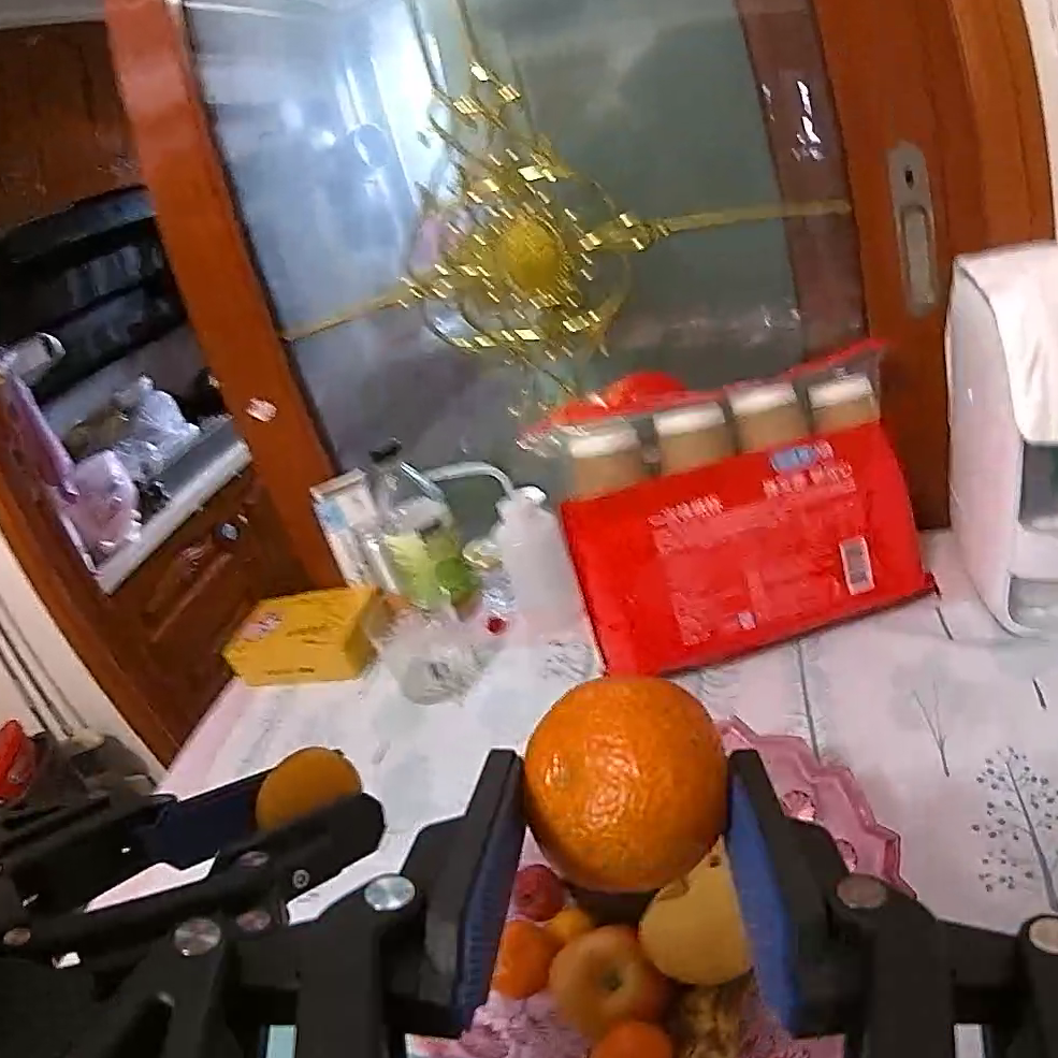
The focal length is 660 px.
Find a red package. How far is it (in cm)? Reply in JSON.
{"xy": [748, 551], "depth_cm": 49.7}
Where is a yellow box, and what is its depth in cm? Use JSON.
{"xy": [294, 638], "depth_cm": 64.4}
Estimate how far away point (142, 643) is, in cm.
116.0
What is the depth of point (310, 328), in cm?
62.0
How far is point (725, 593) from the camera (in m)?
0.504
